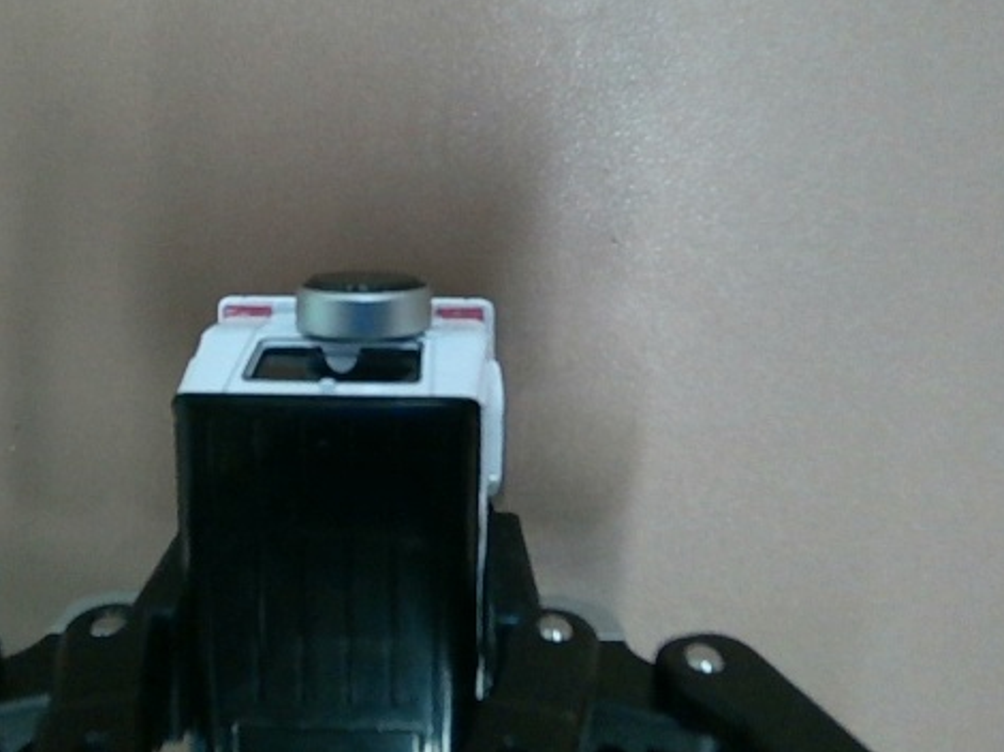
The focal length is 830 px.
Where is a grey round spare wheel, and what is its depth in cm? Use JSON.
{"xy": [364, 306], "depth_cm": 12.0}
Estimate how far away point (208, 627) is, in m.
0.116
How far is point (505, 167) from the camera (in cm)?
15.8
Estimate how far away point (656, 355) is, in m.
0.162
